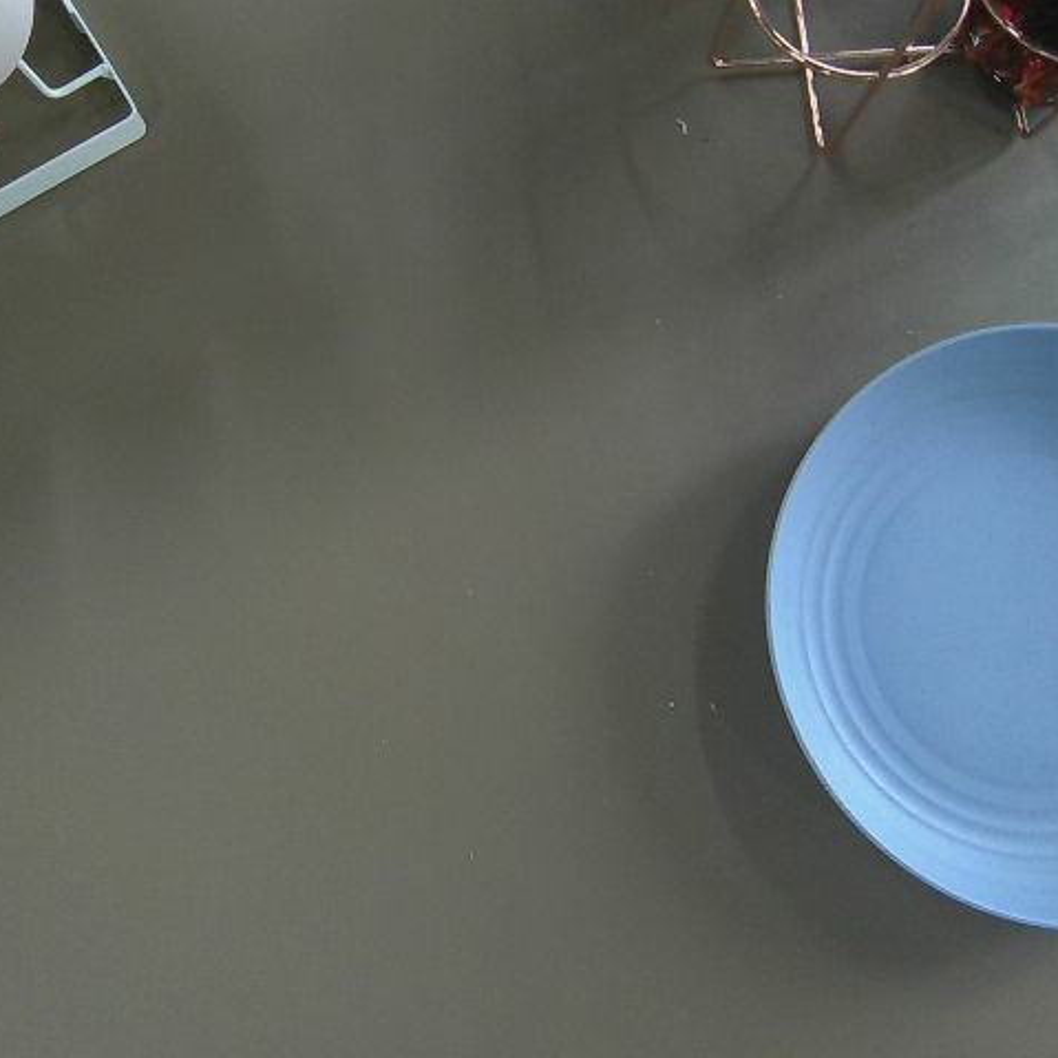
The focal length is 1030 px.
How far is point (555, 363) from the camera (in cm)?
41.9
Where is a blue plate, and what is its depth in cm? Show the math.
Pixel: (977, 562)
Opposite edges: (976, 332), (976, 904)
Apparent size = 904 − 332 = 572 px
Physical size ≈ 21.4 cm
Depth = focal length × physical size ÷ apparent size = 1030 × 21.4 ÷ 572 = 38.5 cm
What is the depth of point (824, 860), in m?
0.394
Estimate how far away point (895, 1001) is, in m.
0.387
